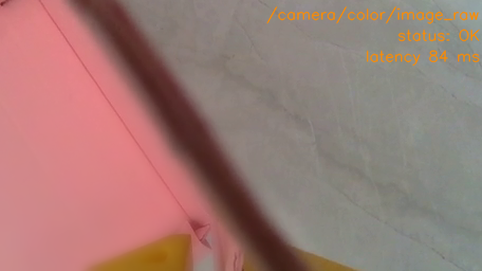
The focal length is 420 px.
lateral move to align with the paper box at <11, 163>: Left by 9.1cm.
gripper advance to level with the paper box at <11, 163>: 8.8cm.
